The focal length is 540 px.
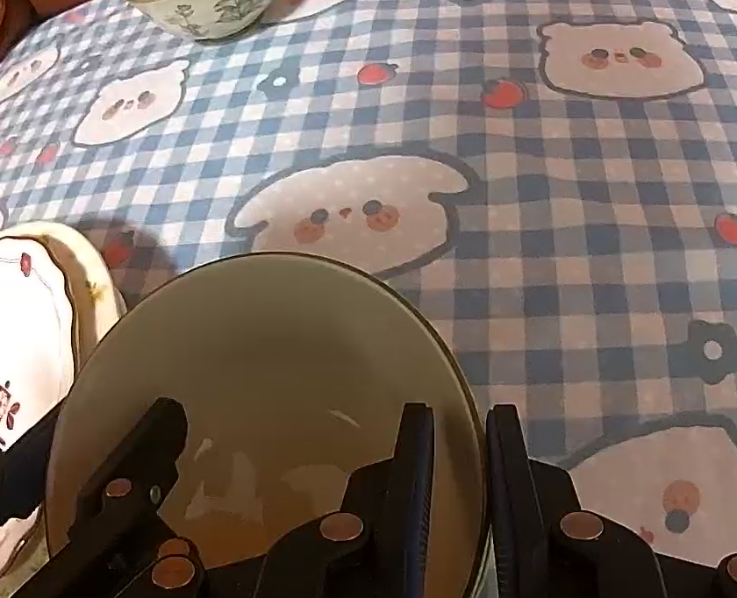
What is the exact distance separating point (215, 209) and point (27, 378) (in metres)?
0.133

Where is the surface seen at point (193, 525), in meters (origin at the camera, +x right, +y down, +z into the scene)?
(-0.056, 0.070, 0.152)

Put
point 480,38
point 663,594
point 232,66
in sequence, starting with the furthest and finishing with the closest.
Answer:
point 232,66, point 480,38, point 663,594

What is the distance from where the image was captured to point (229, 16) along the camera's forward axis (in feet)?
1.017

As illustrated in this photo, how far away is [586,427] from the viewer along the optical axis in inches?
7.33

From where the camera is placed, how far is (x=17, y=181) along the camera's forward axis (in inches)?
13.72

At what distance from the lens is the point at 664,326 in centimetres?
19.5

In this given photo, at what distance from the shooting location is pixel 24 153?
0.364 m

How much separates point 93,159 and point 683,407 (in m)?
0.372

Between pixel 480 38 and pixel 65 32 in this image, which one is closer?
pixel 480 38

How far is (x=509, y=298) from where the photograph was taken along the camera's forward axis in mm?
217

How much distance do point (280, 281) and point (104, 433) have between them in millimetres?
70

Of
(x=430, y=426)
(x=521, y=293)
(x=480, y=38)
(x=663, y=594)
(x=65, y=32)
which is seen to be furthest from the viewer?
(x=65, y=32)

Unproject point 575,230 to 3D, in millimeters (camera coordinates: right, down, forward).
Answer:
(90, -30, 223)

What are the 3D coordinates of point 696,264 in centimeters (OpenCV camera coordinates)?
(14.1, -1.5, 20.2)

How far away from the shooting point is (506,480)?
3.44 inches

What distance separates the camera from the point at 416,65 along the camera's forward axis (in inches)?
11.58

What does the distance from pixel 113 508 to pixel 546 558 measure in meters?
0.091

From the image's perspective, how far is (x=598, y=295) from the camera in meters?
0.208

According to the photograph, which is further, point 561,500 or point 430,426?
point 430,426

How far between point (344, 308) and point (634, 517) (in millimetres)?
131

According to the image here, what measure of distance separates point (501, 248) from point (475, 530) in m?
0.153
